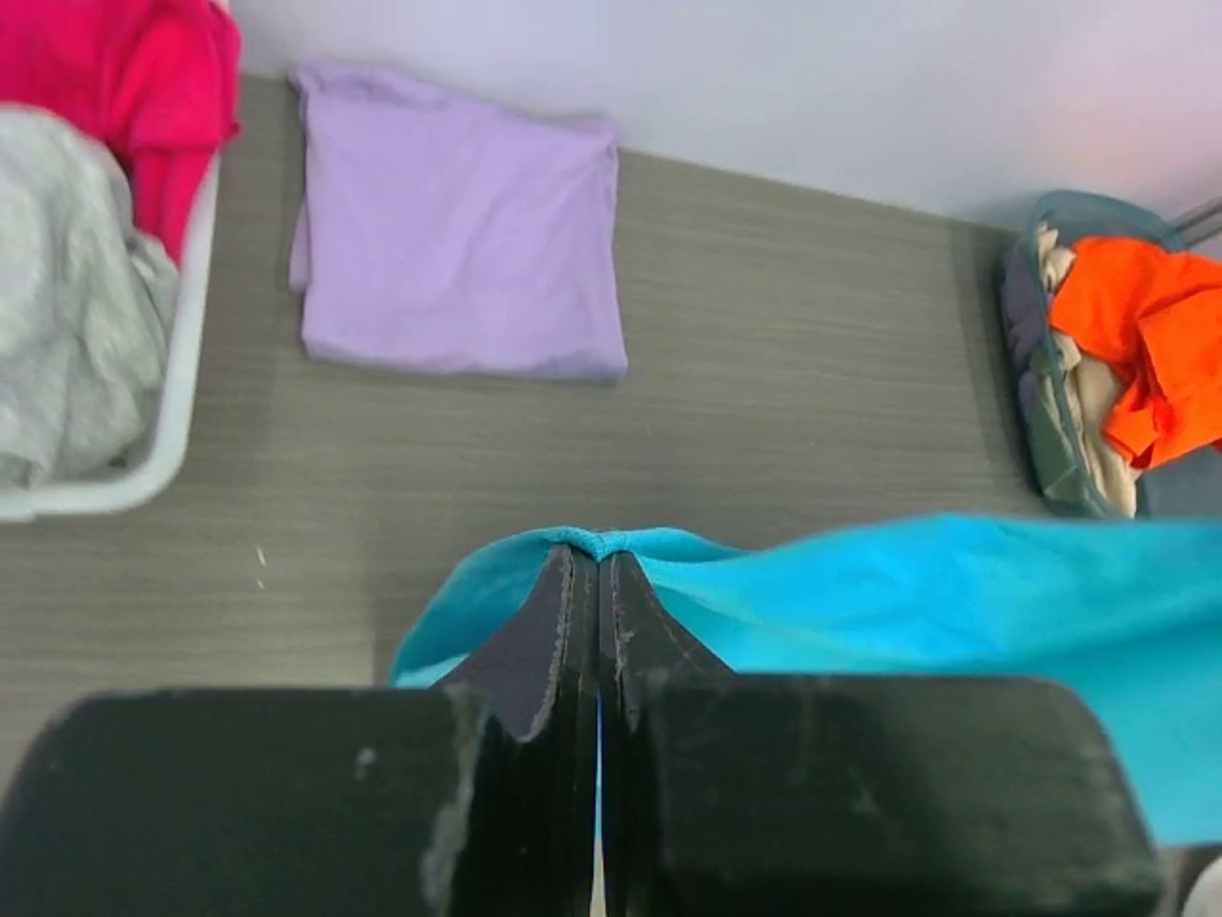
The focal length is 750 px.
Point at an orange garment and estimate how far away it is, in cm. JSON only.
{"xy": [1138, 306], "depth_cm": 66.5}
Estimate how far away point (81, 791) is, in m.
0.03
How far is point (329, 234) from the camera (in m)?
0.51
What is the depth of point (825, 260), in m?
0.71
